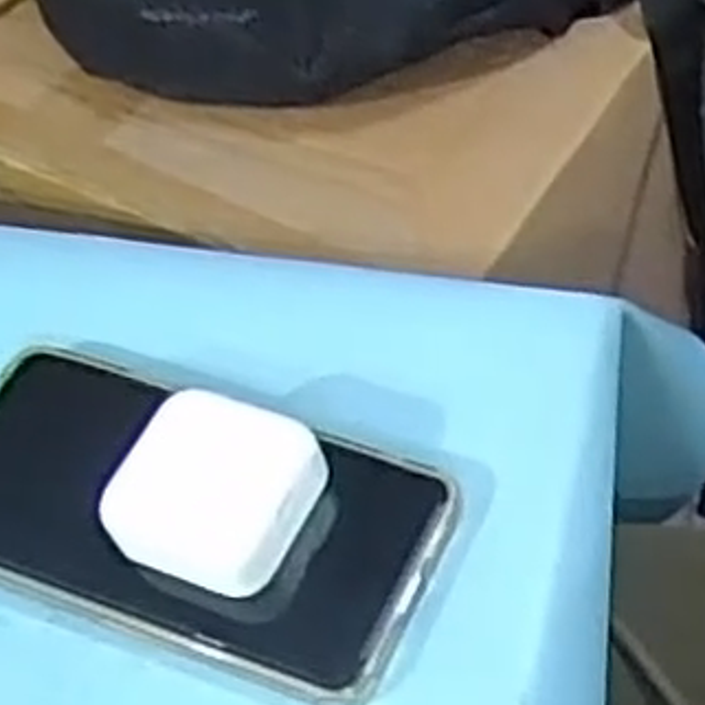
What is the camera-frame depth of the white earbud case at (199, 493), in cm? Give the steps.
Opposite edges: (262, 407), (164, 575)
Actual size across the view ≈ 5.9 cm
Size in pixels = sqrt((262 - 164)^2 + (575 - 407)^2) = 194 px
Focal length ≈ 1450 px
Depth = focal length * actual size / size in pixels = 1450 * 5.9 / 194 = 44.1 cm
